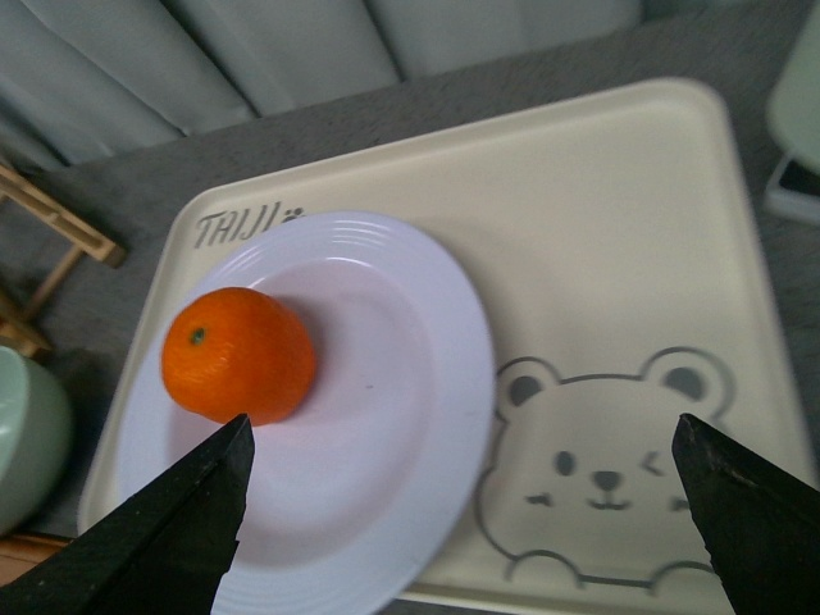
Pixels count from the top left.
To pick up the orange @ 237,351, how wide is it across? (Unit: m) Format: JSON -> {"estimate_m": 0.077}
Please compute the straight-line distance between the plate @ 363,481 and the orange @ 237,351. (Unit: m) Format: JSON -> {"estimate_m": 0.089}
